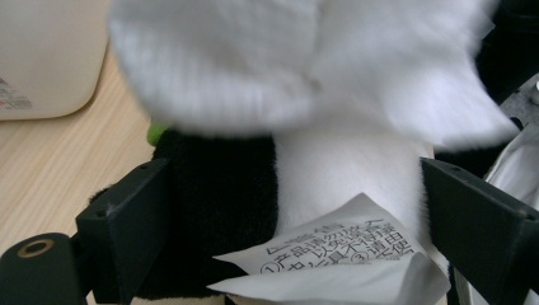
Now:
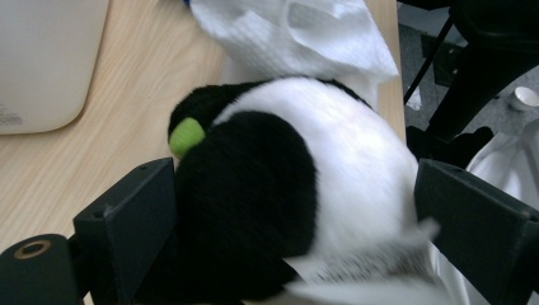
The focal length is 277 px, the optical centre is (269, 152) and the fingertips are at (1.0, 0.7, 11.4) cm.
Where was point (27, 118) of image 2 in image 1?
[37, 102]
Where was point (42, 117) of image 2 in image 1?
[53, 101]
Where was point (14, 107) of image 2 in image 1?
[24, 89]
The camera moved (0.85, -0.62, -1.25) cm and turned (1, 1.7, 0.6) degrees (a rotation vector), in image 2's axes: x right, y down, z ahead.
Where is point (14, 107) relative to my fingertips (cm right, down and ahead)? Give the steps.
Match in image 1: (24, 89)
Lens distortion: small
Corrected for the turn = (24, 89) rotated by (-1, -1.7, -0.6) degrees = (9, 95)
Disparity in y = 95 - 107 = -12 px
Pixels from centre = 95 - 152 = -57 px
Depth = (focal length × move down - pixels from centre × move ahead) / disparity = (277 × (-0.62) - (-57) × (-1.25)) / (-12) = (-171.74 - 71.25) / (-12) = -242.99 / (-12) = 20.2 cm
Right of the camera ≈ -18.8 cm
Down from the camera ≈ -3.4 cm
Offset = (right, down, depth) - fingertips = (-18.8, -3.4, 20.2) - (1.0, 0.7, 11.4) = (-19.8, -4.1, 8.8) cm
If I closed now, would that point be between the fingertips? no
